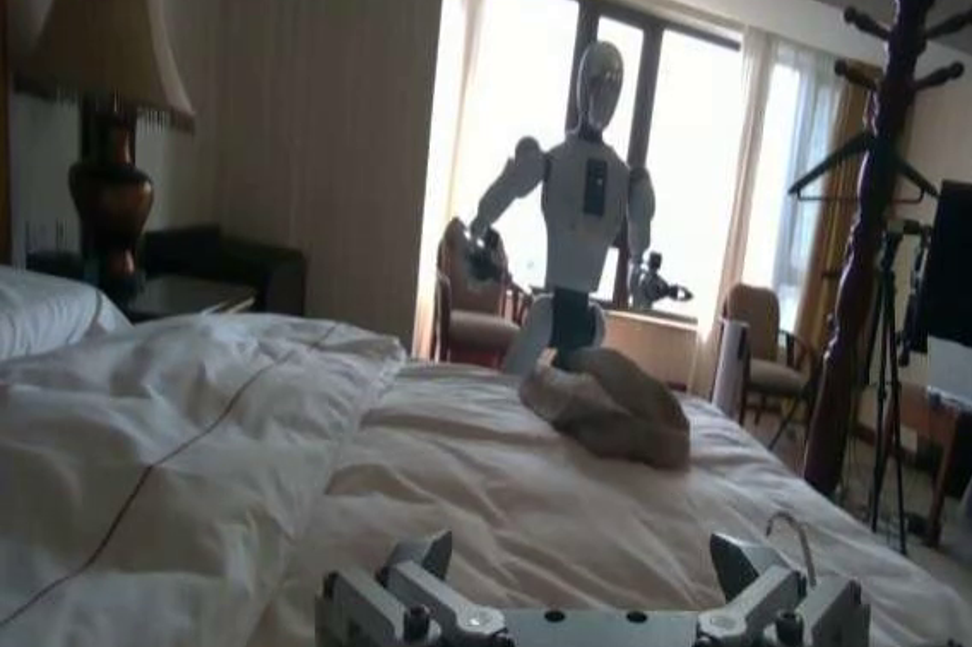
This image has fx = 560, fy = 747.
- Tell me how far into the scene the dark wooden bed post at (907,40) sits, measured from the camera. In feet, please. Number only.
= 4.5
- So how far away from us is the cloth at (603,401) in this picture (feet)? Number only.
= 4.4
- Looking at this picture, how long is the cloth at (603,401) (feet)? Number only.
= 1.3
